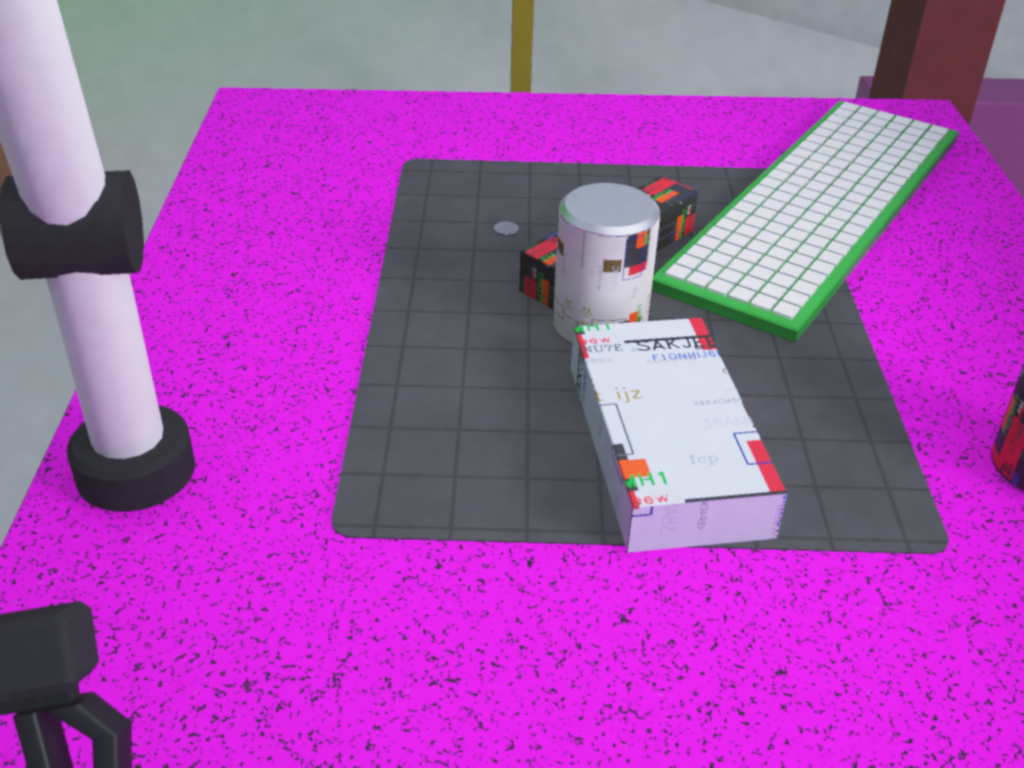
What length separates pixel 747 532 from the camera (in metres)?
0.707

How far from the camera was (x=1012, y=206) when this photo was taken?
1.069m

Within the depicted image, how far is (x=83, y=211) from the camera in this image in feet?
1.979

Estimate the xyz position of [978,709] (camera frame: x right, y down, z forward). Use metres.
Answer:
(0.256, 0.178, 0.619)

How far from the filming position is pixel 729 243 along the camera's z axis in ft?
3.185

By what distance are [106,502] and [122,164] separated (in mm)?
2322

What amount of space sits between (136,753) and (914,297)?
692 mm

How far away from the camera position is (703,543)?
70.7cm

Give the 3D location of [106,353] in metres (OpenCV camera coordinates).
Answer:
(-0.238, -0.018, 0.663)

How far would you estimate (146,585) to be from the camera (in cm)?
67.5

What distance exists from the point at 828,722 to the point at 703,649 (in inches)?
3.07

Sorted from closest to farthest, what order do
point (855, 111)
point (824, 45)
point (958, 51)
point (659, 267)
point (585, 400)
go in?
point (585, 400) → point (659, 267) → point (855, 111) → point (958, 51) → point (824, 45)

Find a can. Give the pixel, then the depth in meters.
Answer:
[604, 257], 0.812 meters

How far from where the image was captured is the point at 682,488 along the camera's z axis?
0.691 metres

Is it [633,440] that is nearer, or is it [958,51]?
[633,440]

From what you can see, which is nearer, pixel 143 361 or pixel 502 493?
pixel 143 361

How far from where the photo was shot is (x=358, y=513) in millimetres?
725

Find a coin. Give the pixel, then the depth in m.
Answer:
(506,228), 1.008 m

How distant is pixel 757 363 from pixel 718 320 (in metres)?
0.061
